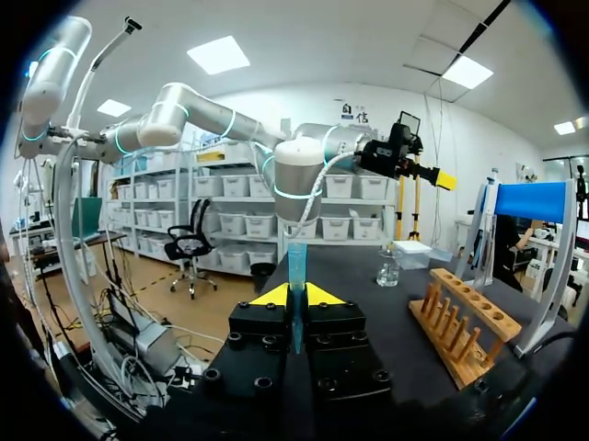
Operator: the point at (x=355, y=60) further than 4 metres from cam
(yes/no)
Robot: No
Operator: What's the distance to the point at (x=218, y=160) from the camera position? Answer in m.
Robot: 2.06 metres
Operator: Range to the point at (x=280, y=103)? Answer in m.
Robot: 2.38 metres
Operator: please estimate depth for the point at (x=326, y=136)
Answer in m.
Robot: 0.38 metres
